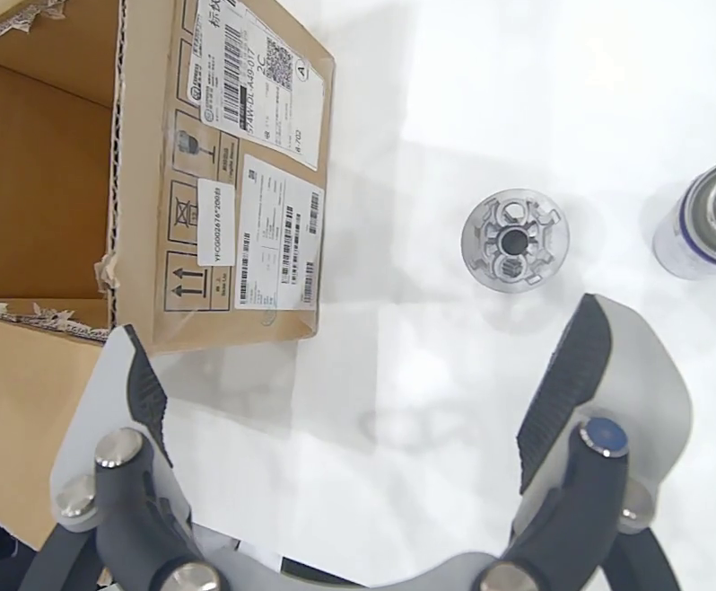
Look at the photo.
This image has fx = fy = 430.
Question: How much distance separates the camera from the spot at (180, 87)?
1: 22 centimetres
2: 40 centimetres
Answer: 1

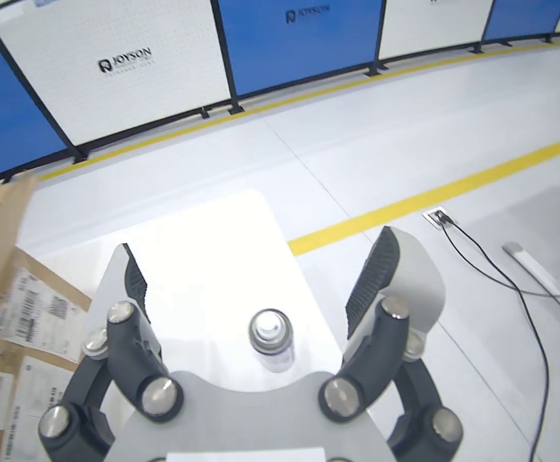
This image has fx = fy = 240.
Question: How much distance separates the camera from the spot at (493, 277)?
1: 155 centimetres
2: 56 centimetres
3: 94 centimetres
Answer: 3

